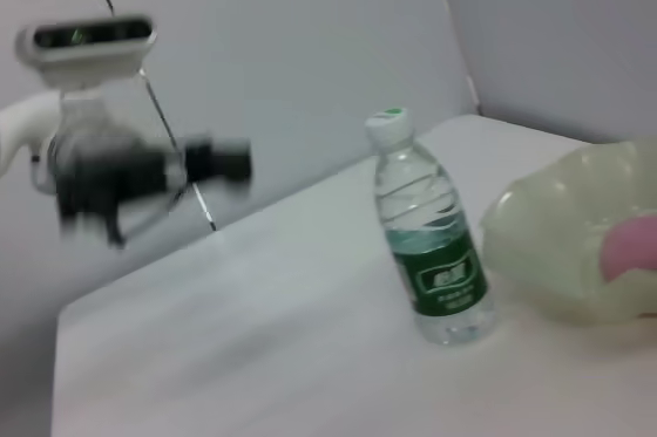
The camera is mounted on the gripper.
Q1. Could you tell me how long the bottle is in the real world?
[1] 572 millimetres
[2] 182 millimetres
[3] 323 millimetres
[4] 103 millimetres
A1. 2

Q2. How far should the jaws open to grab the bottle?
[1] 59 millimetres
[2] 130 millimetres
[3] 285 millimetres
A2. 1

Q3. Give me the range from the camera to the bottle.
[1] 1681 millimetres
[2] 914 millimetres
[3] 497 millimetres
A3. 3

